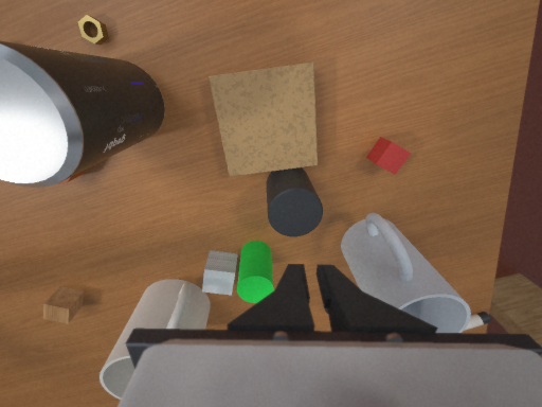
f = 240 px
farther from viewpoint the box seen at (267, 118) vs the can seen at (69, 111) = the box
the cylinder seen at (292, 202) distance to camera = 20 cm
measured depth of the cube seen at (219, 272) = 27 cm
